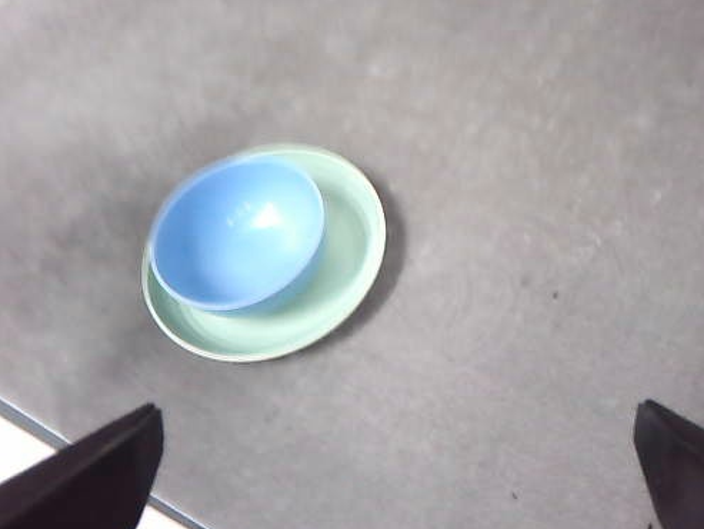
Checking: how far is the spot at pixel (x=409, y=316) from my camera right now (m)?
0.484
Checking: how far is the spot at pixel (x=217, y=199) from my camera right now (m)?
0.537
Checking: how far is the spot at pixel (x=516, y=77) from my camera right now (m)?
0.587
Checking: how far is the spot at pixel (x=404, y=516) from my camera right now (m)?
0.413
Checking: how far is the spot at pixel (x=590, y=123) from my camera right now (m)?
0.541
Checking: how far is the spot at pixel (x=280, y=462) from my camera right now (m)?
0.451
